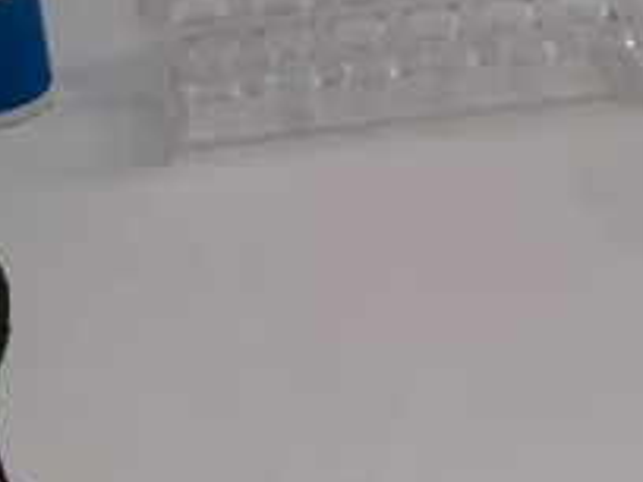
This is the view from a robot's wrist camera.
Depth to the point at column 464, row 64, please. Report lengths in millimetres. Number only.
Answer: 481
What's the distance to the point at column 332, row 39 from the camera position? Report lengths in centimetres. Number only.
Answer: 47.5
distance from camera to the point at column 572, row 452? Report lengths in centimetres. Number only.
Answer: 31.9
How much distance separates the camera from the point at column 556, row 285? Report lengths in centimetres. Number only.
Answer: 38.6
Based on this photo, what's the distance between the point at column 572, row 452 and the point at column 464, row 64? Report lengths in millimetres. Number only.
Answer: 220
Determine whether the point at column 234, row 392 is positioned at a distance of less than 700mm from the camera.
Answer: yes
